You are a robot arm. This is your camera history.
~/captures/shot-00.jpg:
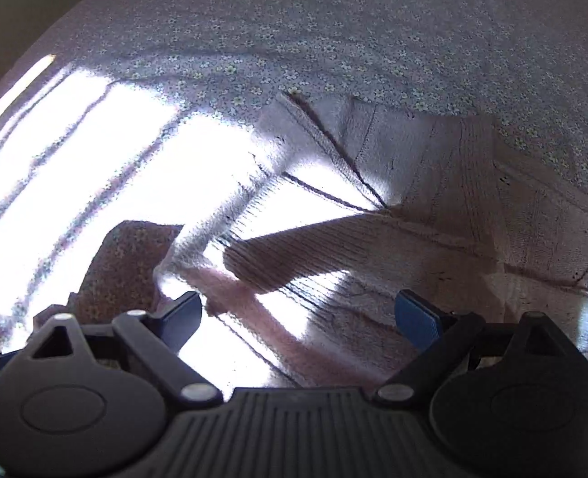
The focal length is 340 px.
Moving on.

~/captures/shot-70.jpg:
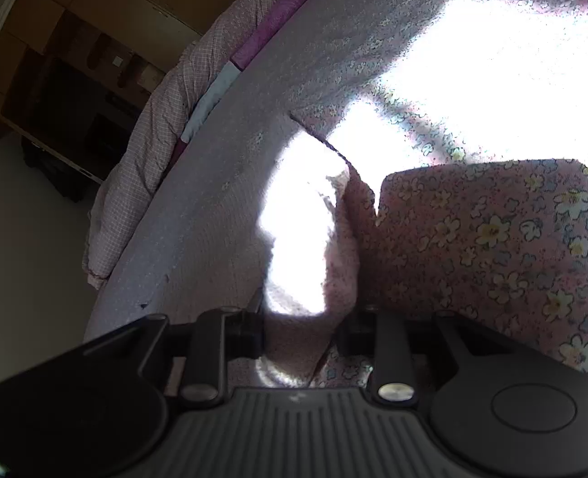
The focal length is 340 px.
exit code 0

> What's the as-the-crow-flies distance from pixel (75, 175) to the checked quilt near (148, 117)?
Somewhere around 247.3 cm.
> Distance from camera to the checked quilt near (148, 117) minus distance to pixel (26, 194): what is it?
Approximately -141.1 cm.
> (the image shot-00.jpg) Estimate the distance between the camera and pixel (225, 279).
Close to 21.9 cm.
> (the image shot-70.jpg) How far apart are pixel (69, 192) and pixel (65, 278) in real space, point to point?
It comes to 102.6 cm.
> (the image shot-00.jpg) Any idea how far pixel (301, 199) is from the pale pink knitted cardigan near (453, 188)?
I'd say 11.2 cm.
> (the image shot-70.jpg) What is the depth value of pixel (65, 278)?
Somewhere near 213.7 cm.
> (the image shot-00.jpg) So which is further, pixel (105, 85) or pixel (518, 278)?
Pixel (105, 85) is further.
